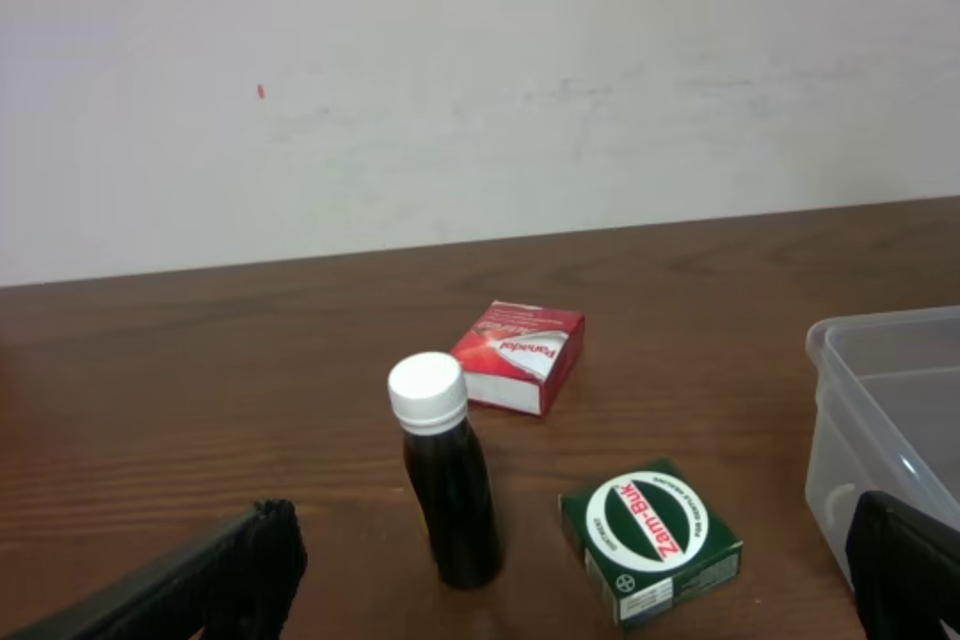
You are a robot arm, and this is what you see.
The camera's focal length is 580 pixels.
Tell me how wide the dark green carton at (656, 548) is.
Options: 1.1 in | 2.4 in
2.4 in
Determine whether the red cardboard ActiFast carton at (518, 349) is narrower than 7 in.
Options: No | Yes
Yes
Depth-wise, the dark green carton at (656, 548) or the red cardboard ActiFast carton at (518, 349): which comes first?
Options: the dark green carton | the red cardboard ActiFast carton
the dark green carton
